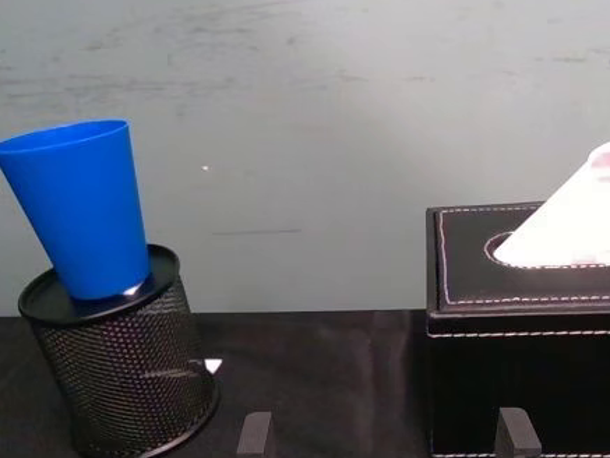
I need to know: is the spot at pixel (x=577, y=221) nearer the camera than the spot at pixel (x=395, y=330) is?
Yes
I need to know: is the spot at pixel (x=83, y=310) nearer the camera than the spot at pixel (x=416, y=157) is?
Yes
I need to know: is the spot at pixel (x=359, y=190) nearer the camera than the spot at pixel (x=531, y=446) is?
No
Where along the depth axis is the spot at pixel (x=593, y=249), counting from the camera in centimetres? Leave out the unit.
26.0
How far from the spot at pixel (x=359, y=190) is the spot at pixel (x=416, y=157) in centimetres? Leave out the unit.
8.0
